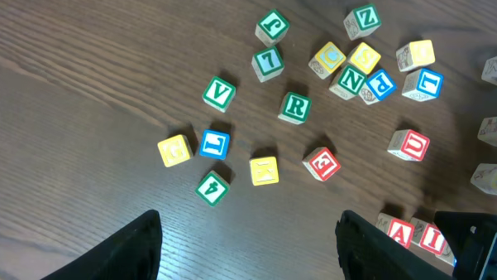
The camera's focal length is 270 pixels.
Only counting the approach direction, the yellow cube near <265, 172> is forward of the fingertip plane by 19.0 centimeters.
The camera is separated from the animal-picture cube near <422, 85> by 33.1 centimeters.
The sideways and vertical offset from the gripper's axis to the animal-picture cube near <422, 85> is 21.8 centimeters right and 2.3 centimeters down.
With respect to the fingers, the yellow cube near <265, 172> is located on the right.
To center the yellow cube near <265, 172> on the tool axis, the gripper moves 2.1 centimeters right and 10.9 centimeters down.
